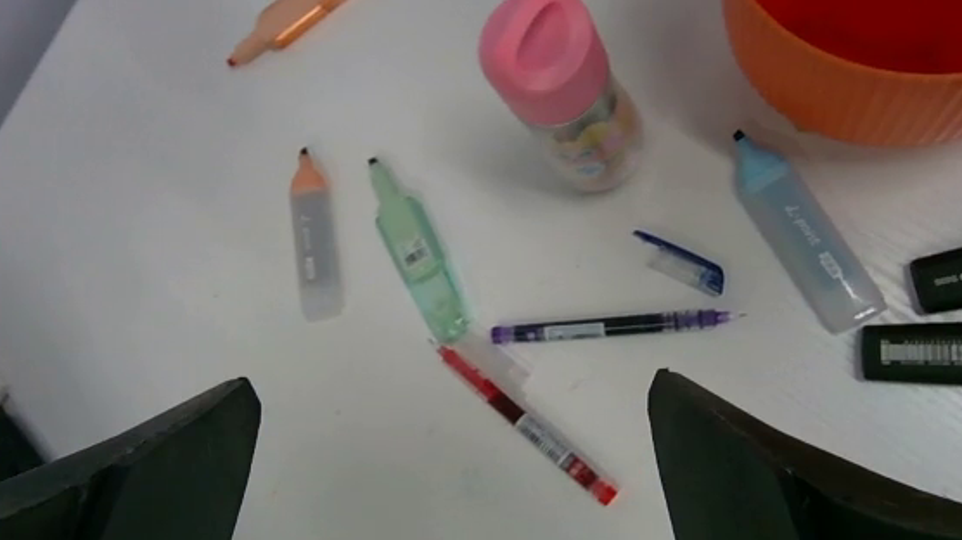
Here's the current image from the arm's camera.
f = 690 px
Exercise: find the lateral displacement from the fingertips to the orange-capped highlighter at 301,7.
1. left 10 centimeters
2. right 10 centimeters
1.
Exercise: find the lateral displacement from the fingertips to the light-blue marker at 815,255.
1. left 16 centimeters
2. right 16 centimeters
2.
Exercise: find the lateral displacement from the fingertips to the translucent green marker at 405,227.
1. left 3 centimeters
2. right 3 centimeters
1.
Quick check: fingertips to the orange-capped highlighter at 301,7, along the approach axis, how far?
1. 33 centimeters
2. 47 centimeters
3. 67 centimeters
1.
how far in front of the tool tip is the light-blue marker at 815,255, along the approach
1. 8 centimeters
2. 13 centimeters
2.
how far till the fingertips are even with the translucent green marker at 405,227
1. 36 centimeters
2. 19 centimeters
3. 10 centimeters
2.
